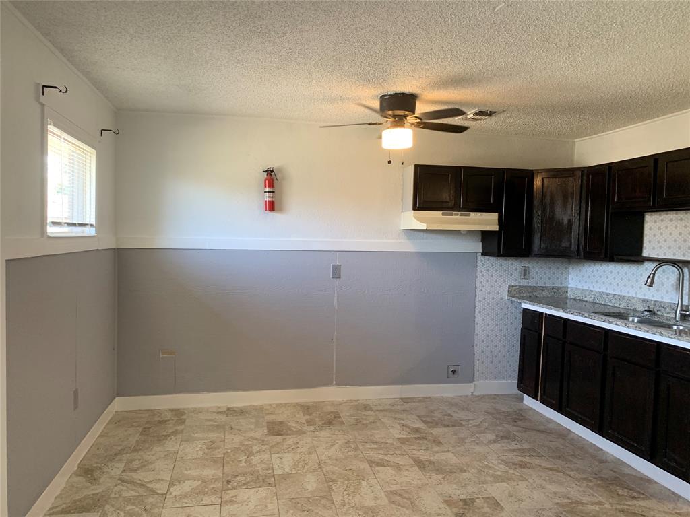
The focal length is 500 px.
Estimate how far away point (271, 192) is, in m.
4.17
